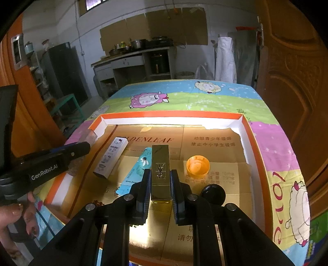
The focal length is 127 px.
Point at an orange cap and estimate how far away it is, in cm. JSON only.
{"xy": [198, 166], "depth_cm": 15.7}
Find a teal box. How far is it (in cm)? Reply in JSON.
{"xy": [137, 170], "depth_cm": 16.2}
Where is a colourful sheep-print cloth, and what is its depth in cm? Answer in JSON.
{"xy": [205, 96], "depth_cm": 32.5}
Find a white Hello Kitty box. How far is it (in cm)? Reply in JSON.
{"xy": [110, 157], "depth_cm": 18.3}
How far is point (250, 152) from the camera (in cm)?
15.4
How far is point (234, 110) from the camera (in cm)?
26.3
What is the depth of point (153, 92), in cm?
39.0
